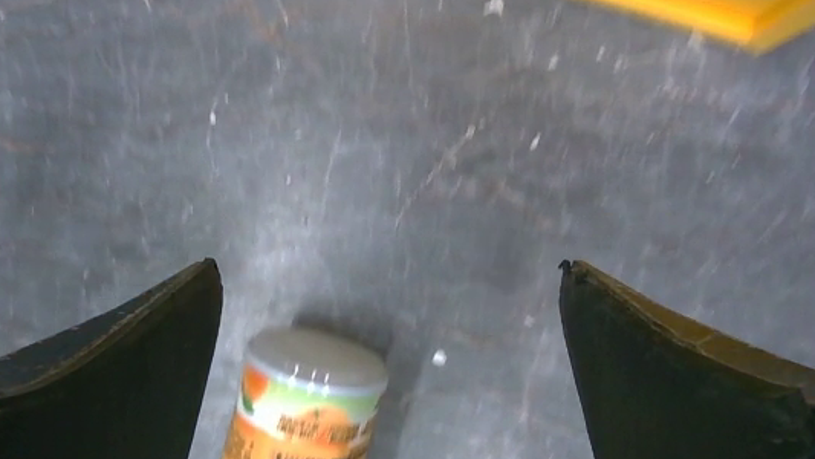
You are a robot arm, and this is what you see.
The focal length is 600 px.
- On which side of the pale lid do the gripper's jaws appear in the photo, left or right?
a: left
b: right
- b
- The can @ (x=312, y=387) needs to end up where the pale lid @ (x=320, y=358) is; how far left/right, up/down and forward/back should it go by the camera's axes? No need to be exact.
- 0.00 m to the right, then 0.01 m up, then 0.02 m forward
